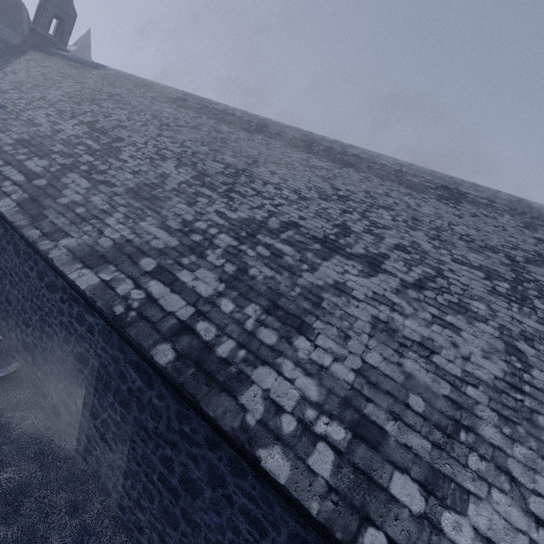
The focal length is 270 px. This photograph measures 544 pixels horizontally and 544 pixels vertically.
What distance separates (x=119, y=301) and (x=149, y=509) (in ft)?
10.1

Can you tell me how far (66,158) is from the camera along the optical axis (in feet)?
25.6

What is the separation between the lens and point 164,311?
14.4 ft

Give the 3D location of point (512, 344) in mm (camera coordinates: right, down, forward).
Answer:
(3772, 1138, 4258)

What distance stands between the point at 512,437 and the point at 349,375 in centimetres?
202

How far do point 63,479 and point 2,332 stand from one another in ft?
12.0

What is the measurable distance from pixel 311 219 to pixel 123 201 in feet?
14.9

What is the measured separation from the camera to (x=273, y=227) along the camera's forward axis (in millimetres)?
6160

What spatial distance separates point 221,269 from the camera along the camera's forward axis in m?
5.09

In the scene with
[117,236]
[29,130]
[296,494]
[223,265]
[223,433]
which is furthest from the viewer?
[29,130]

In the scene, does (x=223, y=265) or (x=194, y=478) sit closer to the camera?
(x=194, y=478)

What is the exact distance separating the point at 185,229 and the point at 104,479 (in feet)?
15.0

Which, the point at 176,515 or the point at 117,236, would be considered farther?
the point at 117,236

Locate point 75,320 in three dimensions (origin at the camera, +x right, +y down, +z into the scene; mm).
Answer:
(-3561, 869, 4922)

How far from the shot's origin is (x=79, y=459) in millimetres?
4602

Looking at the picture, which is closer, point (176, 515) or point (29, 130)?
point (176, 515)

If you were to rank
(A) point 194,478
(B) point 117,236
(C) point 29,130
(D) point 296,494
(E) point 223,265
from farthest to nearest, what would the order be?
(C) point 29,130 > (B) point 117,236 > (E) point 223,265 > (A) point 194,478 > (D) point 296,494

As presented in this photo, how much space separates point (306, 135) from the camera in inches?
400

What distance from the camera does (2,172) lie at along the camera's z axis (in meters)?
7.09

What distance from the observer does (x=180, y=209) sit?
6461mm

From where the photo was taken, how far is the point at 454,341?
425 centimetres

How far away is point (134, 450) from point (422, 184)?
948 cm

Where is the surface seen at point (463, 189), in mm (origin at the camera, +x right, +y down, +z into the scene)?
(5577, -2387, 7914)
